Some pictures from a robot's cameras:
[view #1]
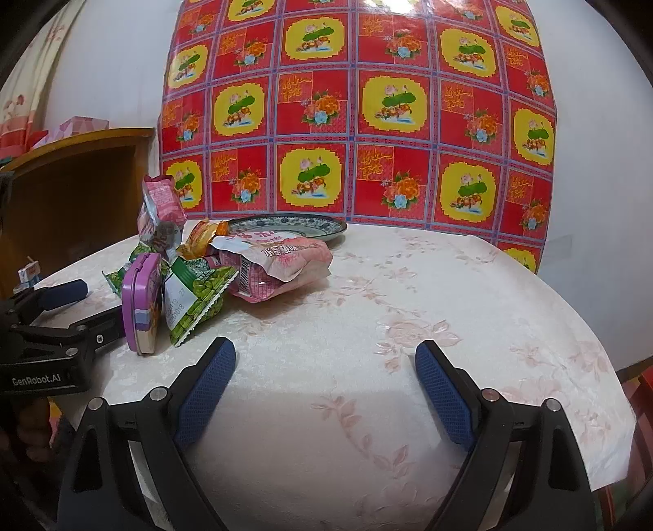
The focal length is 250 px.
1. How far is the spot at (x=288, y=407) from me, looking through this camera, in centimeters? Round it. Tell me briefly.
9 centimetres.
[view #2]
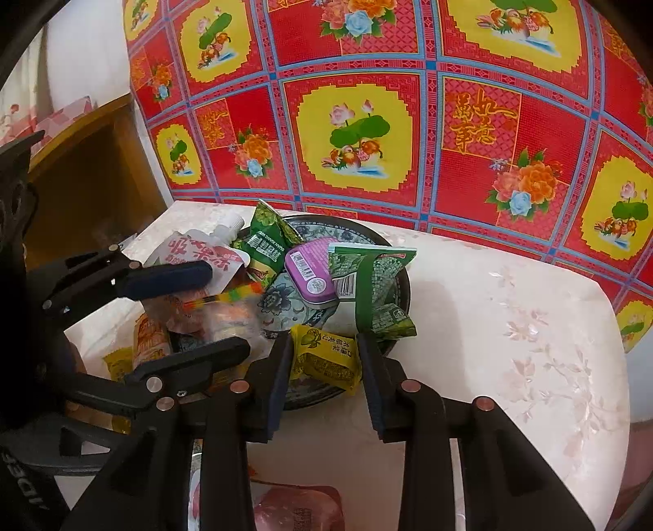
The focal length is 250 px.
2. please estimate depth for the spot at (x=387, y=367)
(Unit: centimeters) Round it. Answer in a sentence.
Its depth is about 9 centimetres.
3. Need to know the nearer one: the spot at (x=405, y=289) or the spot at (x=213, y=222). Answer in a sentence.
It looks like the spot at (x=405, y=289) is nearer.
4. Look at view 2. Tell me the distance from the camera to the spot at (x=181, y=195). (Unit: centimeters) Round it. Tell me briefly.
Depth: 37 centimetres.
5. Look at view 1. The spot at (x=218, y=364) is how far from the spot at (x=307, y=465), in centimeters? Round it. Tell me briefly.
Around 5 centimetres, point to point.
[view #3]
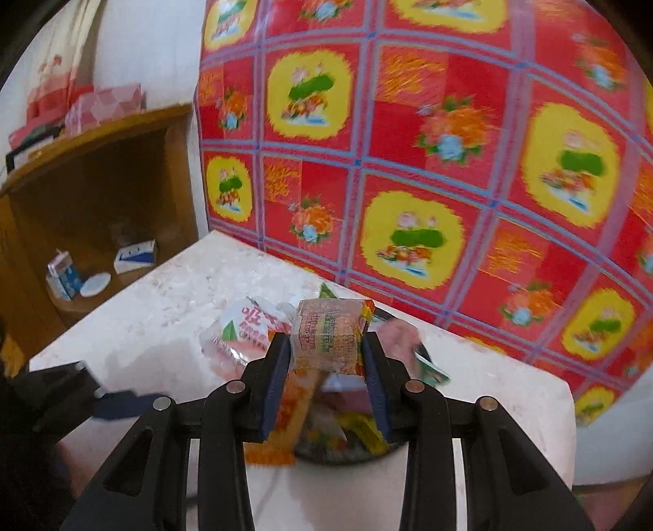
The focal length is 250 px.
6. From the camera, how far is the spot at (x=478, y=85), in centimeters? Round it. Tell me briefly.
14 centimetres or so.
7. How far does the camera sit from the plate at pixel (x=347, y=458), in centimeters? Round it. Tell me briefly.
Close to 14 centimetres.
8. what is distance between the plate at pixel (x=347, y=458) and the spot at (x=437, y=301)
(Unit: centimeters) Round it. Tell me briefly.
Close to 20 centimetres.
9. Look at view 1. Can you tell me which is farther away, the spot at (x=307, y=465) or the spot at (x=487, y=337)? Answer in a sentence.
It would be the spot at (x=487, y=337).
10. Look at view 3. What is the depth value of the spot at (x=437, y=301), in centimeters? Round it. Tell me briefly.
Estimated at 28 centimetres.
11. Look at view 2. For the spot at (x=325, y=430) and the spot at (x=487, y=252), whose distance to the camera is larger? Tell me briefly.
Looks like the spot at (x=487, y=252).
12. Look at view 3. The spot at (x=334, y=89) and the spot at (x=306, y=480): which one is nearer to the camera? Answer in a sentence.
The spot at (x=306, y=480) is closer to the camera.
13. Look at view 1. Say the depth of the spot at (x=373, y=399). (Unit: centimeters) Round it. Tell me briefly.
10 centimetres or so.
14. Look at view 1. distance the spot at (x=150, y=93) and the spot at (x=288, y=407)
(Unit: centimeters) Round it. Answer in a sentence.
They're about 85 centimetres apart.
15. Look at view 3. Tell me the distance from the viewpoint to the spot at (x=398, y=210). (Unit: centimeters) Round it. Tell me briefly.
Around 25 centimetres.
